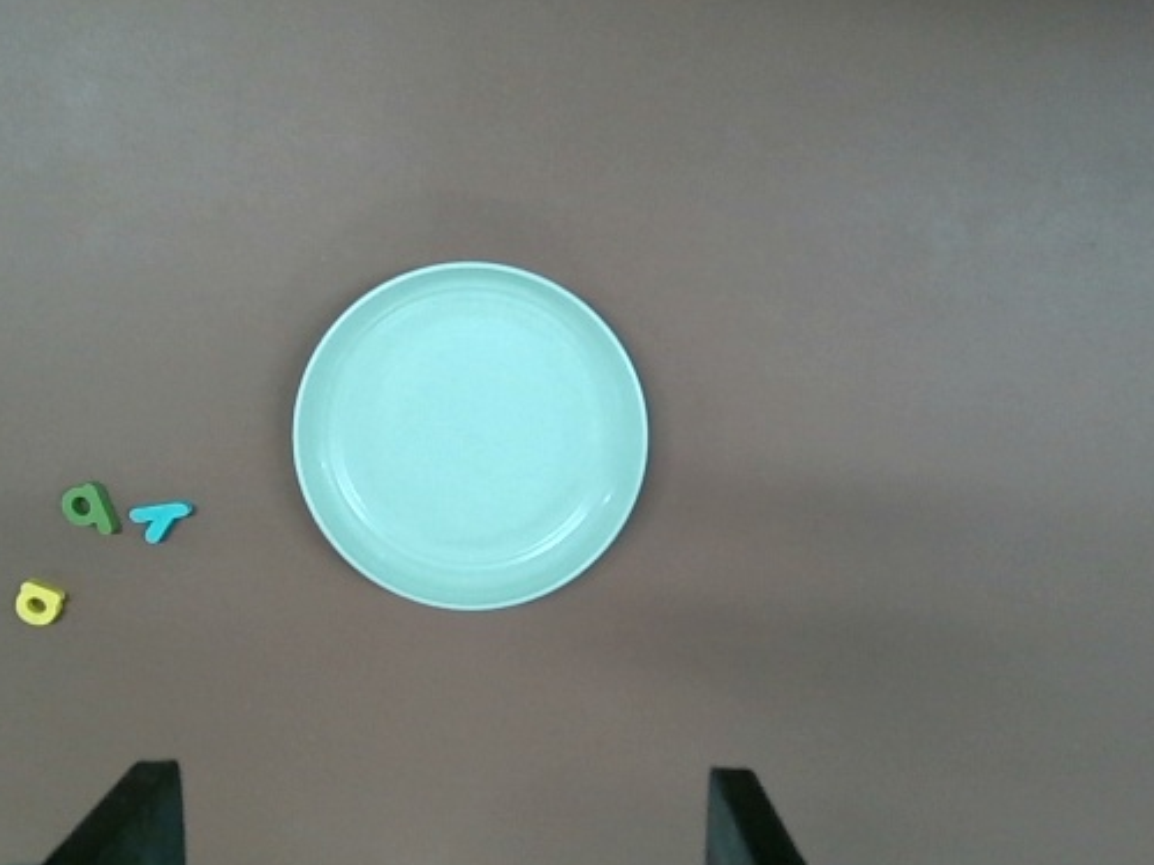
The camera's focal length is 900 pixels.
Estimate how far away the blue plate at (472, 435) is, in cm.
51.1
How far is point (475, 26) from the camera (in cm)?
47.8
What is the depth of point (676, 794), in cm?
57.4
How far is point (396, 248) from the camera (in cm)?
50.2
